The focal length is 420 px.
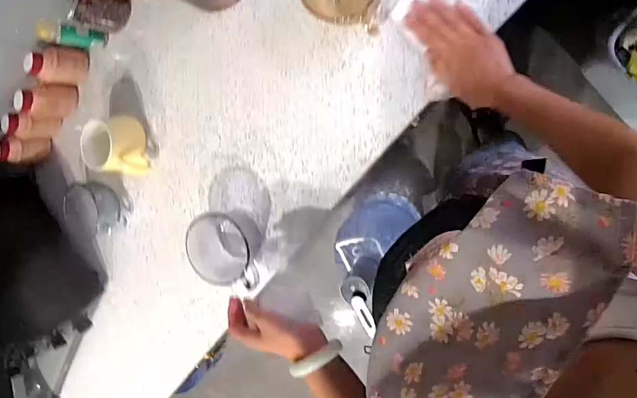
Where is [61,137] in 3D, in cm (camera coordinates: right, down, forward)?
(-53.9, -11.8, 74.0)

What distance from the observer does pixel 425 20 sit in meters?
0.51

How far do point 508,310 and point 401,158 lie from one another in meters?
1.11

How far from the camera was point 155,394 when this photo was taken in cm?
77.4

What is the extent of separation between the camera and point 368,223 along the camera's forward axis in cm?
109.1

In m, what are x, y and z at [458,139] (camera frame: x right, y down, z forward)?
(0.424, -0.182, 1.217)

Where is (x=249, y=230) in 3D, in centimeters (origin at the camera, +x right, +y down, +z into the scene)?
(-10.6, 4.8, 63.7)

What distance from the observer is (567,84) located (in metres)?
1.11

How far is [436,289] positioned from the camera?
0.889ft

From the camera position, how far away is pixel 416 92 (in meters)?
0.54

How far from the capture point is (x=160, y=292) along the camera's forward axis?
2.360 ft

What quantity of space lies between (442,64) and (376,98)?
0.10 m

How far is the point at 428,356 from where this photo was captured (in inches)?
10.71

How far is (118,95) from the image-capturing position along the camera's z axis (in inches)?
27.04

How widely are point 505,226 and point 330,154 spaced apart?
38.0 cm
